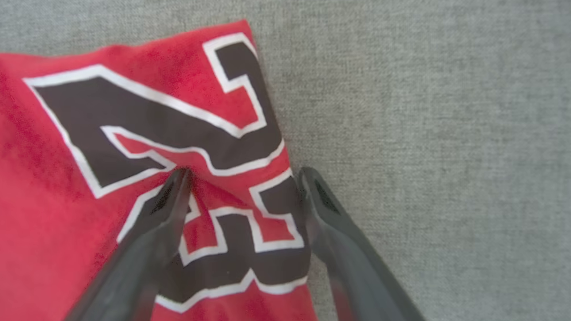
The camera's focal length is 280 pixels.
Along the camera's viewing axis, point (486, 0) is 9 cm out.
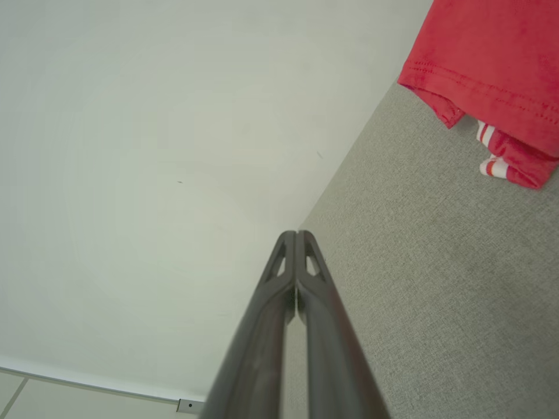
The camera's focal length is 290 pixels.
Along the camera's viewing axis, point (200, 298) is 72 cm out.
